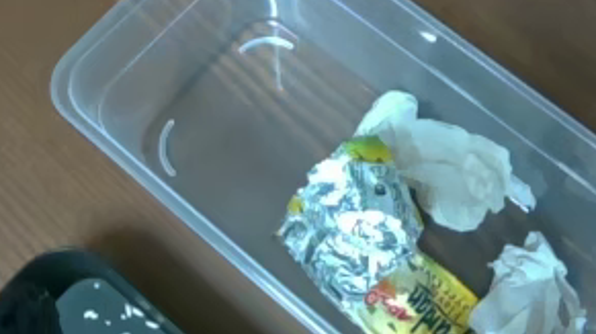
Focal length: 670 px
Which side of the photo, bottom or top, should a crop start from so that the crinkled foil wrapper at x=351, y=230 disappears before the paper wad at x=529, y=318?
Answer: top
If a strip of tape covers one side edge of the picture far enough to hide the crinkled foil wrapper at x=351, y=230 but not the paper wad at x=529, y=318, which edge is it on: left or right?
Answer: left
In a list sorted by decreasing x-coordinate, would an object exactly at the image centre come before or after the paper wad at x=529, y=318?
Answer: after
